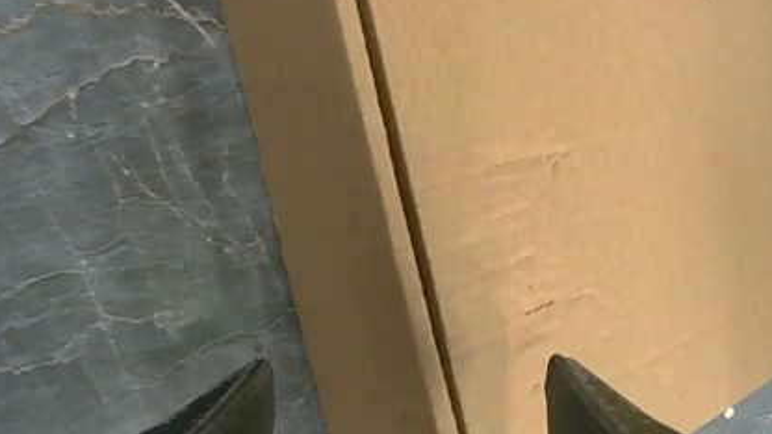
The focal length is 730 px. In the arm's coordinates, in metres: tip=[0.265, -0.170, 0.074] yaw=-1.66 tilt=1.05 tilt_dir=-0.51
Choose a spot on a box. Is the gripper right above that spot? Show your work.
Box: at (568, 86)
Going straight down, the gripper lands at: (273, 362)
Error right in the picture ≈ 0.052 m
Error up in the picture ≈ 0.071 m
Picture right, in the arm's axes = (cos(yaw), sin(yaw)) = (cos(-1.66), sin(-1.66)) = (-0.089, -0.996)
Picture up, in the arm's axes = (-sin(yaw), cos(yaw)) = (0.996, -0.089)
Move = error right × picture right + error up × picture up = 0.052 × (-0.089, -0.996) + 0.071 × (0.996, -0.089) = (0.066, -0.058) m
Goal = tip + move = (0.265, -0.170) + (0.066, -0.058) = (0.331, -0.228) m
Distance to move = √(0.066² + (-0.058)²) = 0.088 m
Lined up (within 0.02 m)? 0.088 ≥ 0.02, so no
